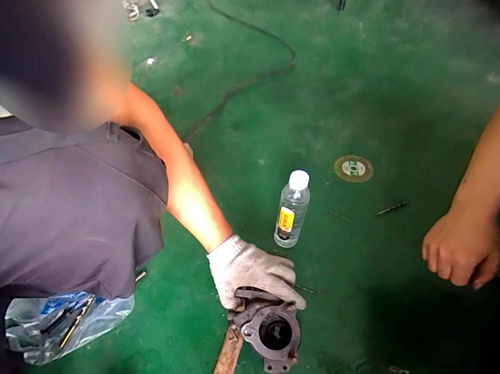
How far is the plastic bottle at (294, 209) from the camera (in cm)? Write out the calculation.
Endpoints: (300, 170), (286, 248)
Real size ~ 16.0 cm
Size in pixels = sqrt((300 - 286)**2 + (248 - 170)**2) = 79 px
Focal length ~ 280 px
Depth = focal length * real size / size in pixels = 280 * 16.0 / 79 = 56.7 cm
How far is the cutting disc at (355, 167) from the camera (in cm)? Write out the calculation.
Endpoints: (333, 169), (373, 169)
Real size ~ 10.9 cm
Size in pixels = 373 - 333 = 40 px
Depth = focal length * real size / size in pixels = 280 * 10.9 / 40 = 76.3 cm
